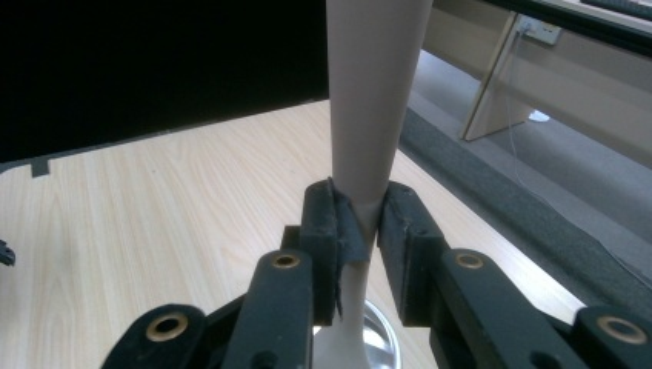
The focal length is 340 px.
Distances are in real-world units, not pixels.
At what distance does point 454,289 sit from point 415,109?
216.3cm

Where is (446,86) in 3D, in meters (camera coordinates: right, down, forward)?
(0.857, -0.689, 2.357)

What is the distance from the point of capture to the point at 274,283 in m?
0.07

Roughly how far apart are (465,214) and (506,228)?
1.11 meters

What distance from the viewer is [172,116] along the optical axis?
1.998ft

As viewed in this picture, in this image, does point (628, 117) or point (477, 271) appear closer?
point (477, 271)

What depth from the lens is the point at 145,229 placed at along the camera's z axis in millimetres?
431

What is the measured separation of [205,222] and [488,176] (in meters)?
1.58

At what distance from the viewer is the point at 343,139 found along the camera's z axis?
3.30 inches

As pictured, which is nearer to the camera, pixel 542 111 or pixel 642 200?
pixel 542 111

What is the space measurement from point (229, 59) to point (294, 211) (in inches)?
12.64

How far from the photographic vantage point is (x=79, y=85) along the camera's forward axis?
0.51 metres

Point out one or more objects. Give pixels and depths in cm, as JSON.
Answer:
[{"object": "beige handle", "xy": [372, 99], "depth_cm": 7.4}]

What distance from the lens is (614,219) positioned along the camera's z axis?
59.76 inches

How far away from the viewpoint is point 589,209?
5.088ft

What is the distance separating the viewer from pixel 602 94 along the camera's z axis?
129.5 centimetres

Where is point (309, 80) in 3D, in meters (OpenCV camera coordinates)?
(-0.033, -0.220, 0.711)

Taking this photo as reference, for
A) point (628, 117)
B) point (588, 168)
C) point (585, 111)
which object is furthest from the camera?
point (588, 168)
